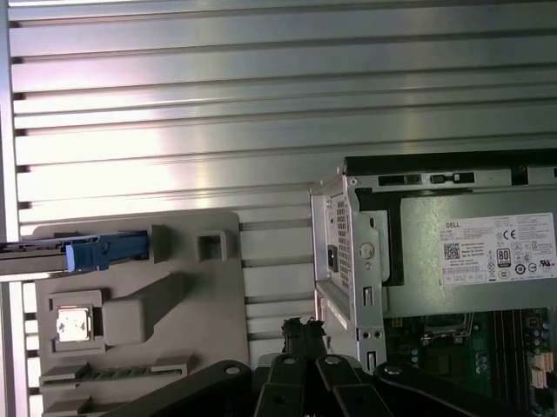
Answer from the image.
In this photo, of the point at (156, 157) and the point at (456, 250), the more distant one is the point at (156, 157).
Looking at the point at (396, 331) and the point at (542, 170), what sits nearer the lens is the point at (542, 170).
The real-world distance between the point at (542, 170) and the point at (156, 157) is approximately 33.8 cm.
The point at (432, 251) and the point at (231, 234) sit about 20.9 cm from each other.
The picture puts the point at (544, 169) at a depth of 21.2 cm.
